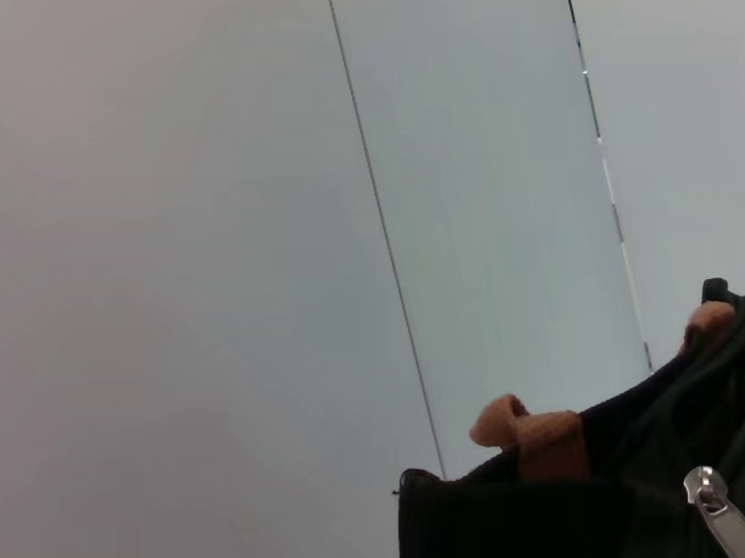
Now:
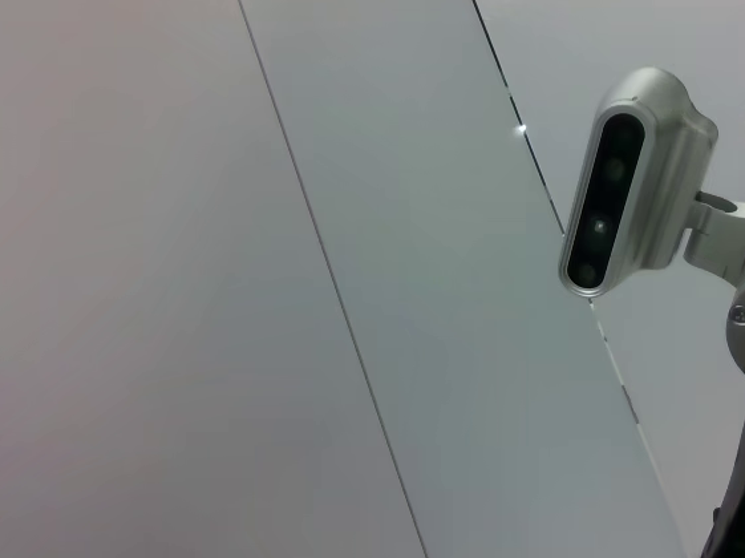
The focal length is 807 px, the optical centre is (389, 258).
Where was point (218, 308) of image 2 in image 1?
[223, 63]
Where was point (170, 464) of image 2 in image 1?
[170, 209]
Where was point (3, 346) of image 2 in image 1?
[2, 63]
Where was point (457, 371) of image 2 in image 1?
[456, 166]
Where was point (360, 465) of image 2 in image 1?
[354, 241]
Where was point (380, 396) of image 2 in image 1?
[379, 179]
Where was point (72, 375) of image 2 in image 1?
[73, 105]
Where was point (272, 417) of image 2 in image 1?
[272, 182]
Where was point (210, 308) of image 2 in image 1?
[215, 62]
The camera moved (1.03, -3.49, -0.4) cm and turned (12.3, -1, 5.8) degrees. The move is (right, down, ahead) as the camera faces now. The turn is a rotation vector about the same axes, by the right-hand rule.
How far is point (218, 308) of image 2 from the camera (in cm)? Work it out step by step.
Match in image 1: (223, 63)
Lens distortion: small
With the camera's turn undone = (223, 63) rotated by (-12.3, 1, -5.8) degrees = (232, 256)
Shift in y = 256 - 308 = -52 px
Pixels from centre = 256 - 258 = -2 px
Depth = (focal length × move down - pixels from centre × move ahead) / shift = (807 × (-3.49) - (-2) × (-0.4)) / (-52) = (-2816.43 - 0.8) / (-52) = -2817.23 / (-52) = 54.2 cm
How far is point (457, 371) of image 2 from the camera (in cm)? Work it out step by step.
Match in image 1: (456, 166)
Lens distortion: small
With the camera's turn undone = (456, 166) rotated by (-12.3, 1, -5.8) degrees = (469, 333)
Shift in y = 333 - 371 = -38 px
Pixels from centre = 333 - 258 = 75 px
Depth = (focal length × move down - pixels from centre × move ahead) / shift = (807 × (-3.49) - 75 × (-0.4)) / (-38) = (-2816.43 - (-30)) / (-38) = -2786.43 / (-38) = 73.3 cm
